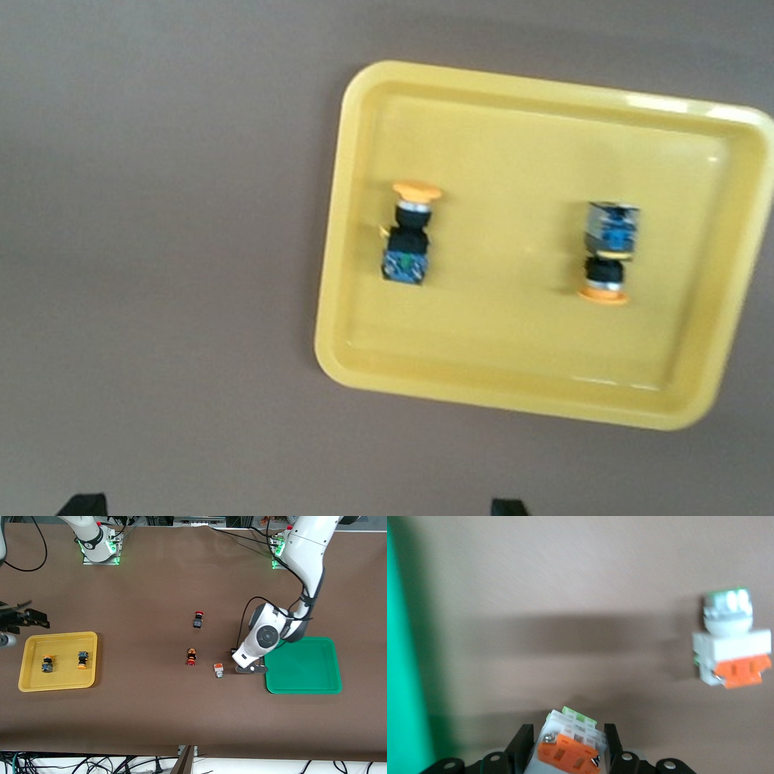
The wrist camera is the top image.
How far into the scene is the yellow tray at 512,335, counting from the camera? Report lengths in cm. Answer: 55.7 centimeters
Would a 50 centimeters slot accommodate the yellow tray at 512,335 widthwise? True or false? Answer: true
